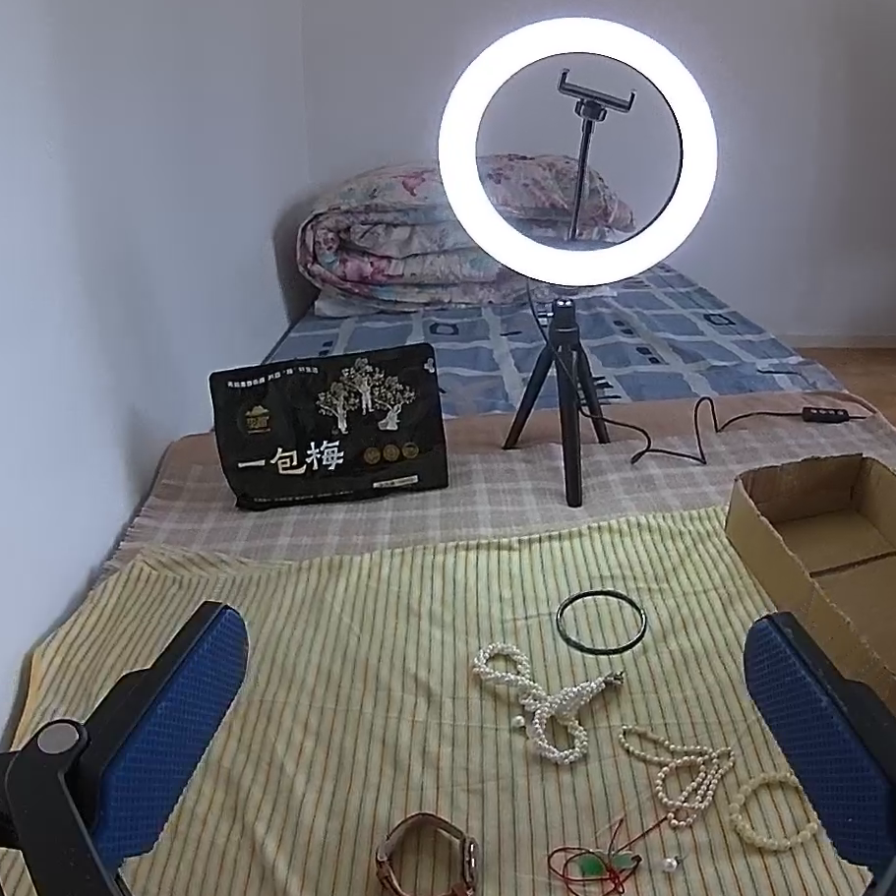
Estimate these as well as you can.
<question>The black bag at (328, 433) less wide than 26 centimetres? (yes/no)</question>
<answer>yes</answer>
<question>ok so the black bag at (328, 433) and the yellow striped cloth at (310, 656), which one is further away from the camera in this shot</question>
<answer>That's the black bag.</answer>
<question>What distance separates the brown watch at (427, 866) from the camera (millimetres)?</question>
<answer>Roughly 278 millimetres from the viewpoint.</answer>
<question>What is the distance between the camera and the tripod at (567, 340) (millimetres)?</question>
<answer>It's roughly 605 millimetres from the lens.</answer>
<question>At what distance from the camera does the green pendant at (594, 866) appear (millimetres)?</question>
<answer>Close to 273 millimetres.</answer>
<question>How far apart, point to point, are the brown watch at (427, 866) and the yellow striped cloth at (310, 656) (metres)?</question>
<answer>roughly 0.190 metres</answer>
